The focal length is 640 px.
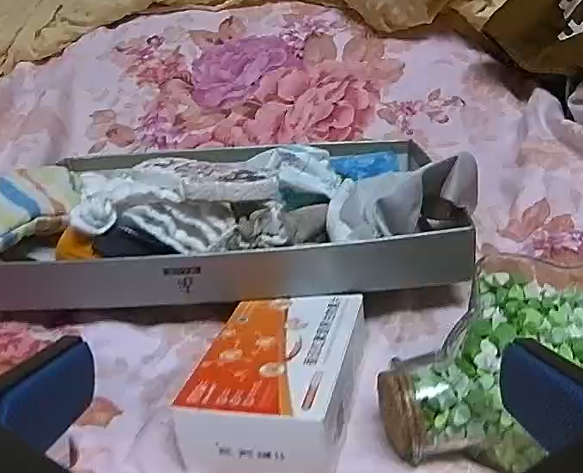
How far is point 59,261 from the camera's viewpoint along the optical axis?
38.8 centimetres

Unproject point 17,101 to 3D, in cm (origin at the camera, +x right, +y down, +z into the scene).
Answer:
(-33.6, -16.0, 71.7)

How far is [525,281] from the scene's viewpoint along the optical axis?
333mm

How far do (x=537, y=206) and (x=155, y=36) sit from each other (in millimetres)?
523

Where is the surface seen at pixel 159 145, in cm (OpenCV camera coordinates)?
(-14.3, -9.7, 67.4)

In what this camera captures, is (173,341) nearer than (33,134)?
Yes

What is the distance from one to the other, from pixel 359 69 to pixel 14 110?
414 mm

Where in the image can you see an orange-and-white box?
(273, 388)

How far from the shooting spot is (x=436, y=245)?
1.259 feet

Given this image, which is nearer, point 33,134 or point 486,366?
point 486,366

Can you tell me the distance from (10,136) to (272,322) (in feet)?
1.40

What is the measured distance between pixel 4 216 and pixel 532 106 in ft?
1.74

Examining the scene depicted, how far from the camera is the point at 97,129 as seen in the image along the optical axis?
68.7 centimetres

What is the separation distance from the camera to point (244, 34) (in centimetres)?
77.4

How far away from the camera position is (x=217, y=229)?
0.42 metres

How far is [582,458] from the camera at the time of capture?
69 mm

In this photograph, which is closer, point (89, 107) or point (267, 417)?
point (267, 417)

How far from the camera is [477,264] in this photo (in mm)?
367
